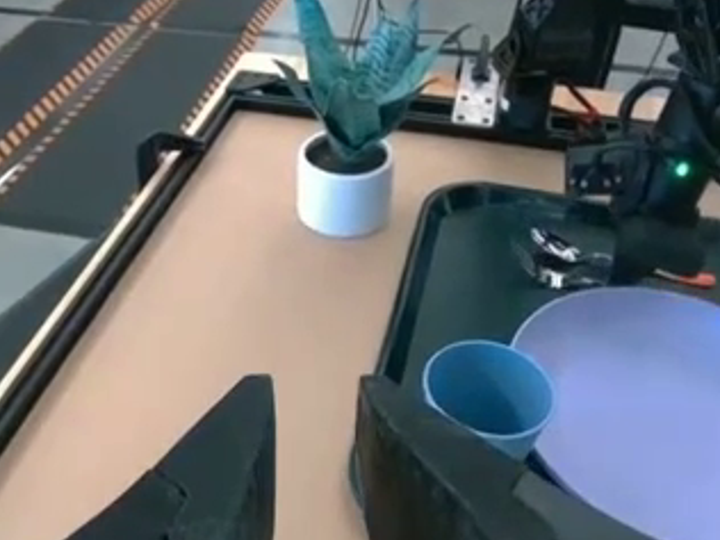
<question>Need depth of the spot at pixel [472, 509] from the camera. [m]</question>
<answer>0.068 metres</answer>
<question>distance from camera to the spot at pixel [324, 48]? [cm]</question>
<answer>69.2 centimetres</answer>
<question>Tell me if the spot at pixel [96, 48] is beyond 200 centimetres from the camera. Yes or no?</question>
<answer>yes</answer>
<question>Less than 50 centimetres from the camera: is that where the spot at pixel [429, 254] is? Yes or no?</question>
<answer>no</answer>
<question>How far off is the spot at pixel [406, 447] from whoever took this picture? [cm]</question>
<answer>8.2 centimetres</answer>
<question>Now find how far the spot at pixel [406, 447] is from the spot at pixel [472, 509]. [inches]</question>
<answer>0.6 inches</answer>
